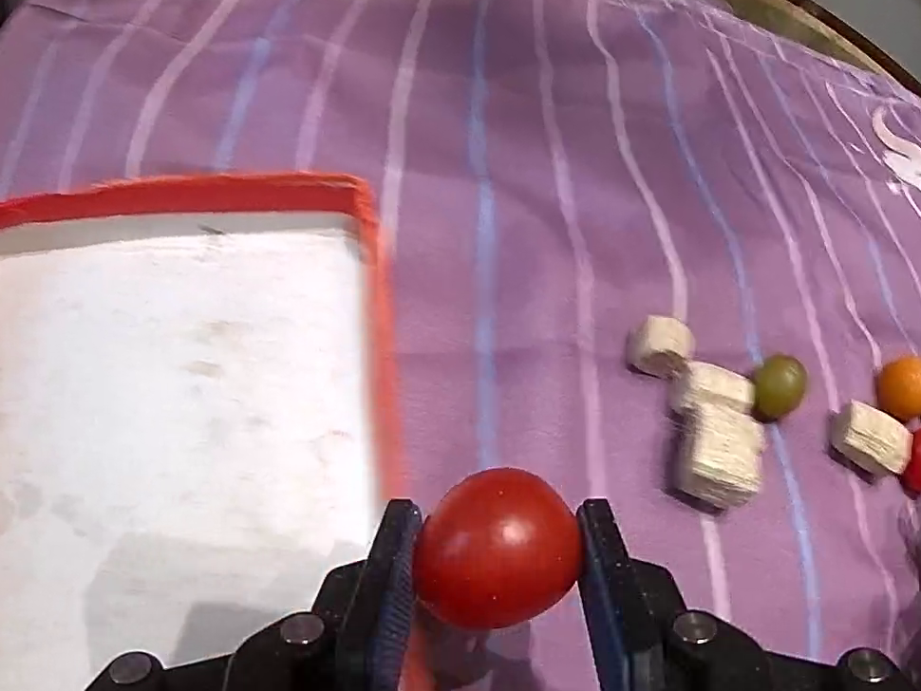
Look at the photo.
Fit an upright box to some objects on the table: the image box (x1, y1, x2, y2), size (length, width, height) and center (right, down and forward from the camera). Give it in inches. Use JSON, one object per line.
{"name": "beige wooden block", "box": [676, 402, 765, 509], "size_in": [1.2, 1.1, 1.1], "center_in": [3.6, 1.6, 7.7]}
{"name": "beige wooden block", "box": [627, 316, 694, 378], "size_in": [0.9, 0.6, 0.7], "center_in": [3.1, 0.1, 8.8]}

